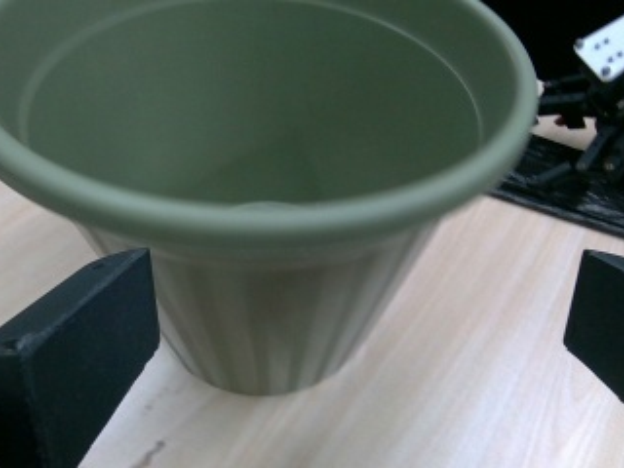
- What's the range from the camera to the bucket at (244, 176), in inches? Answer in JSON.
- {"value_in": 12.7}
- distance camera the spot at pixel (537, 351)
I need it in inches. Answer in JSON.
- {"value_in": 12.0}
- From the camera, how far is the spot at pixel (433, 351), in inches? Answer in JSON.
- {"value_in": 11.8}
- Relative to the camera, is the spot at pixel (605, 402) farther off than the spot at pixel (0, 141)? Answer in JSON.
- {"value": true}
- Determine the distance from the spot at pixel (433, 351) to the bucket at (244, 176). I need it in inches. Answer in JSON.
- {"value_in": 7.5}
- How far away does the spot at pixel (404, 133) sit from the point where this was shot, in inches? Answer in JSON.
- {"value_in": 9.9}
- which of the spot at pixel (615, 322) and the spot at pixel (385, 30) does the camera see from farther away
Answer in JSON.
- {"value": "spot at pixel (385, 30)"}
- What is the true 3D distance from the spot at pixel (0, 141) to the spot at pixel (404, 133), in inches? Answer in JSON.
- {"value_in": 7.7}
